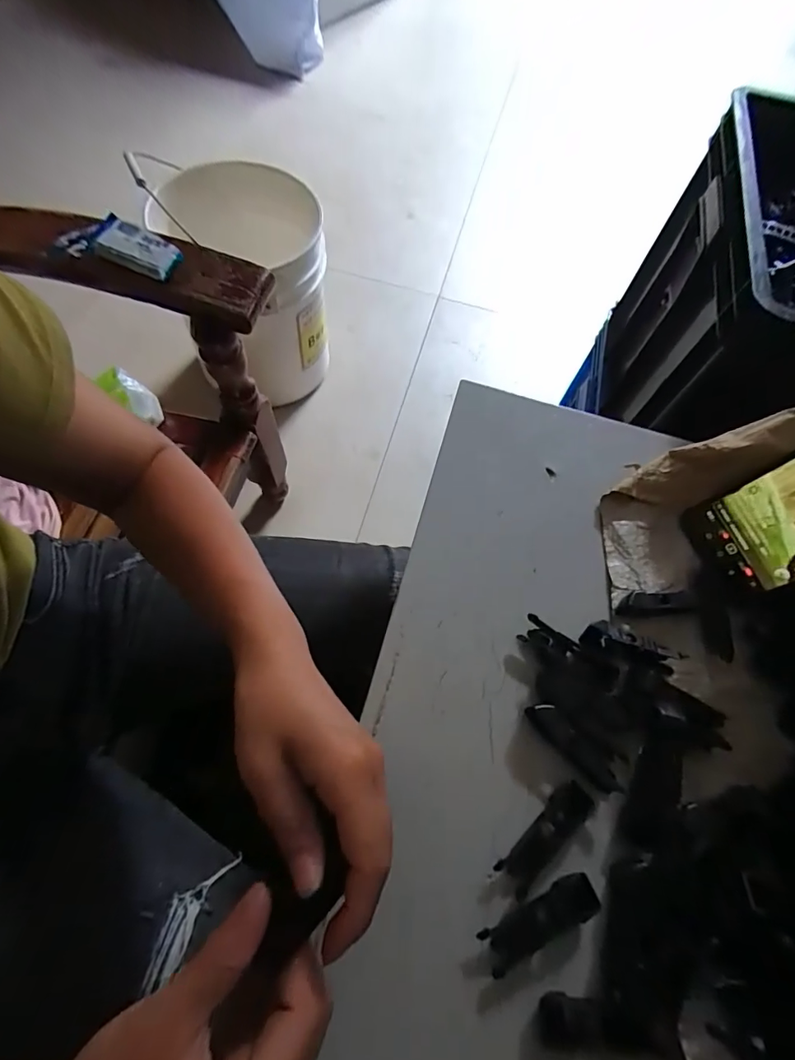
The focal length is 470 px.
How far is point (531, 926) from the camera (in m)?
0.25
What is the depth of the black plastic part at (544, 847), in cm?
27.4
